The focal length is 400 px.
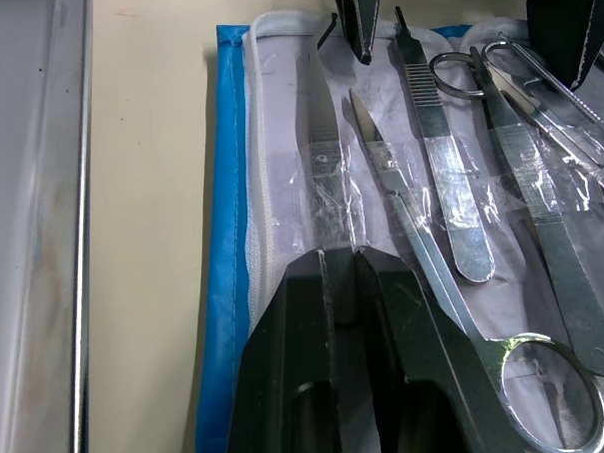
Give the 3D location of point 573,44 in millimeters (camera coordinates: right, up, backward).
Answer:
(97, 65, -139)

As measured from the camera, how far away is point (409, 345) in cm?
6.2

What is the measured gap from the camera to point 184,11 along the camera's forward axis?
6.80 inches

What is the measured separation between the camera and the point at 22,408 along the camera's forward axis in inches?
3.58

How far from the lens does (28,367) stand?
0.095 meters

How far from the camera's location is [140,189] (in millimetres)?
124

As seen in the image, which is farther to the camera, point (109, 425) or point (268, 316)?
point (109, 425)

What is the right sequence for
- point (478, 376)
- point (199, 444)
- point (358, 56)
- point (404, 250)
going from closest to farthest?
point (478, 376), point (199, 444), point (404, 250), point (358, 56)

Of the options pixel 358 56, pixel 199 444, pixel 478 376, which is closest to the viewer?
pixel 478 376

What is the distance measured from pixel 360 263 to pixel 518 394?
4.6cm

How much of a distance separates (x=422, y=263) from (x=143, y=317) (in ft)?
0.242

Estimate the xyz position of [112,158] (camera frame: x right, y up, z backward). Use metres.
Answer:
(-0.062, 0.022, -0.130)

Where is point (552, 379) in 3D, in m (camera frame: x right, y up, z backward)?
(0.058, -0.035, -0.091)

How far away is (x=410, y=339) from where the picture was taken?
63mm

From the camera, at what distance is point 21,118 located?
0.450ft

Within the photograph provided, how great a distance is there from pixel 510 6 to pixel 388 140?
0.120 metres

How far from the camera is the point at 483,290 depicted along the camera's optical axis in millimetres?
103

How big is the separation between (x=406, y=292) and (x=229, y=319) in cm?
4.4

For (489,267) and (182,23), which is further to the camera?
(182,23)

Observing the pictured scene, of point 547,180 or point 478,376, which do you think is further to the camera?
point 547,180

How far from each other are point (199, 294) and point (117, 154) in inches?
2.32

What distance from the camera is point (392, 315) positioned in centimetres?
6.7

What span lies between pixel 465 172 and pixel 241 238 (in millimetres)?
70
